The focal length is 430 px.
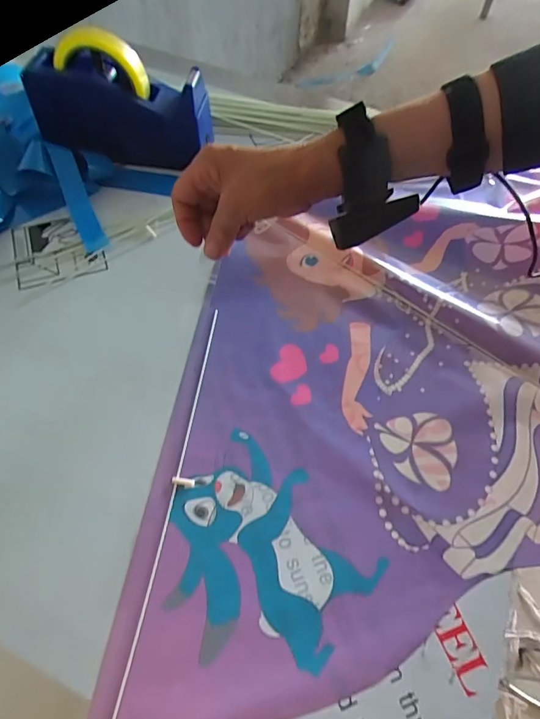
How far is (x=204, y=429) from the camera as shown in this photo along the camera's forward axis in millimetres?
368

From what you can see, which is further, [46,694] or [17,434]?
[17,434]

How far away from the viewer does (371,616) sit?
30.2 cm

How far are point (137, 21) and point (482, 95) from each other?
99.3cm

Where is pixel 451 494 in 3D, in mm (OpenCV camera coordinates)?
(145, 108, 347)

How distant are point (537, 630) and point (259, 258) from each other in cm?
73.9

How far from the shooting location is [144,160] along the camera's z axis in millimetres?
537

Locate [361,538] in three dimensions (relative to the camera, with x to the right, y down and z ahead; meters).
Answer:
(0.069, 0.136, 0.329)

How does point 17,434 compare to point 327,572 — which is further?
point 17,434

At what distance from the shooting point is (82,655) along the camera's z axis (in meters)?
0.28

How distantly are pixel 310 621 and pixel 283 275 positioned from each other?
31.5 centimetres

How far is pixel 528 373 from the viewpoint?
0.40 m

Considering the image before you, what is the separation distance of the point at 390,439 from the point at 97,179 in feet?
1.45

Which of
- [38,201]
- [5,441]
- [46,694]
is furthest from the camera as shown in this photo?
[38,201]

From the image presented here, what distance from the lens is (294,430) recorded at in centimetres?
37.0

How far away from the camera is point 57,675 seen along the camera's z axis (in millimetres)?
277

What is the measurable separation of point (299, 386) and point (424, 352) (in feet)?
0.42

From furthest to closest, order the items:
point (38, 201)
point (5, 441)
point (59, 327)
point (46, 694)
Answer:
point (38, 201), point (59, 327), point (5, 441), point (46, 694)

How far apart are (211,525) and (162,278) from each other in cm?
25.8

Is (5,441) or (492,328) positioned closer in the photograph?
(5,441)

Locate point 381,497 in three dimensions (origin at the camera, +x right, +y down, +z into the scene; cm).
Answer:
(8.8, 11.0, 34.3)

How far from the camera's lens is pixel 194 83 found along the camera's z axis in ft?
1.56

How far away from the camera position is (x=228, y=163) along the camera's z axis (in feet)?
1.08
